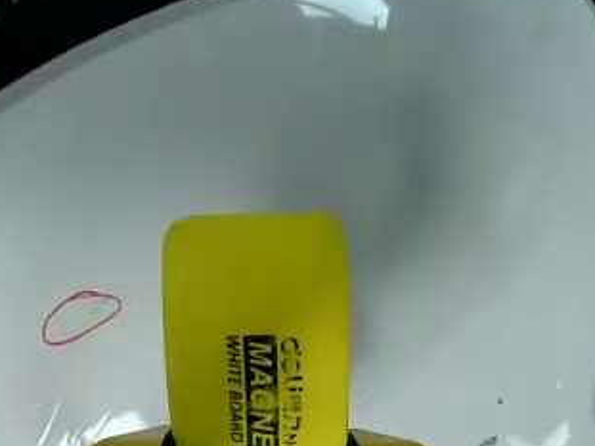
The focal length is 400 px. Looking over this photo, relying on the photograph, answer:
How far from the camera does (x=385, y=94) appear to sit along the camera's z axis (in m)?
0.228

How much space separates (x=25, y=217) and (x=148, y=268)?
81 millimetres

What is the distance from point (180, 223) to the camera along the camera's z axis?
0.315ft

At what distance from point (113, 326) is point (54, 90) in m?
0.145

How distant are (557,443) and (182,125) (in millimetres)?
328

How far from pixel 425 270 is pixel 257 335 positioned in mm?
149

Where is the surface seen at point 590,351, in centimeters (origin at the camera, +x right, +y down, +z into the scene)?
(21.8, 8.6, 22.8)

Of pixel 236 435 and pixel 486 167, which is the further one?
pixel 486 167

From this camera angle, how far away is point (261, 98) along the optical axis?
0.217 m

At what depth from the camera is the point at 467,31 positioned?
0.246 meters

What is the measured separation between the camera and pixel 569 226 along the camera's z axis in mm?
237

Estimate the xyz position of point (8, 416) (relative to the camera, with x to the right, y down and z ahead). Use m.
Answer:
(-0.168, 0.110, 0.171)

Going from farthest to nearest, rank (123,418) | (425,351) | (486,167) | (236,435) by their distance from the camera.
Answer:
(486,167), (425,351), (123,418), (236,435)

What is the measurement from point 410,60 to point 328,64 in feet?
0.179

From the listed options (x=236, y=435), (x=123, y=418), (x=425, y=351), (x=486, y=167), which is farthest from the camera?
(x=486, y=167)

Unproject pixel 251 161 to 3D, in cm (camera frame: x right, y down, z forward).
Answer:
(-2.4, -3.3, 21.1)

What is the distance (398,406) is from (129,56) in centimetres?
25.5

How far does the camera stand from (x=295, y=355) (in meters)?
0.091

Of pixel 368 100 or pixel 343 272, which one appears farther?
pixel 368 100

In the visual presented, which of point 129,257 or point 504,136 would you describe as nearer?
point 129,257

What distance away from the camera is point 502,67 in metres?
0.246

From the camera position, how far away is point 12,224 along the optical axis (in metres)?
0.188

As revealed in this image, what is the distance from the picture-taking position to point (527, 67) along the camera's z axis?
0.251 m
